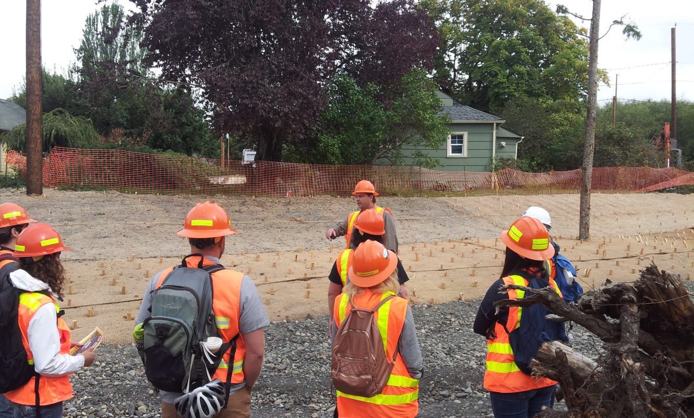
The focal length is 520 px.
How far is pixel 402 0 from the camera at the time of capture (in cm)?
2095

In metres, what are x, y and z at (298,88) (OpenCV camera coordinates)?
(-1.60, -3.97, 17.05)

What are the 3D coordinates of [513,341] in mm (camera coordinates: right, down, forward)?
(946, 756, 2953)

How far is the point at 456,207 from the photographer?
19797 millimetres

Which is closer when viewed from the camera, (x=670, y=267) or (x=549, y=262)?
(x=549, y=262)

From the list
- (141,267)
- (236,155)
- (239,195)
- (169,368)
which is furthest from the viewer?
(236,155)

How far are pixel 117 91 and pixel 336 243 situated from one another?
41.9 feet

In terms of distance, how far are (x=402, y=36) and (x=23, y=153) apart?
52.7ft

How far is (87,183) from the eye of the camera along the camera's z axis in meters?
17.0

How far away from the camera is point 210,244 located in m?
2.71

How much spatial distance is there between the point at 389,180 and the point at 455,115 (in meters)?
9.01

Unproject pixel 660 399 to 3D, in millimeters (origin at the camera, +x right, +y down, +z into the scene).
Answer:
(1375, 833, 2271)

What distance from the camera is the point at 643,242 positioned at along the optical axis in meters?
14.3

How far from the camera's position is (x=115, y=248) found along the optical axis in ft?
37.0

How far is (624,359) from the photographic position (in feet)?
7.34

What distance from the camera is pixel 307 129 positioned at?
773 inches

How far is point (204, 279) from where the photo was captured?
2441mm

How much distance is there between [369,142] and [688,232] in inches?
439

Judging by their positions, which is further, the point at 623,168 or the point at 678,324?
the point at 623,168

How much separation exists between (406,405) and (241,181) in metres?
16.5

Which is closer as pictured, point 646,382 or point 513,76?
point 646,382

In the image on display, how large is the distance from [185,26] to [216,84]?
2.07m

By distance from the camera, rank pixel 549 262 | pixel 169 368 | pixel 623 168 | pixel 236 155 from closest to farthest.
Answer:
1. pixel 169 368
2. pixel 549 262
3. pixel 623 168
4. pixel 236 155
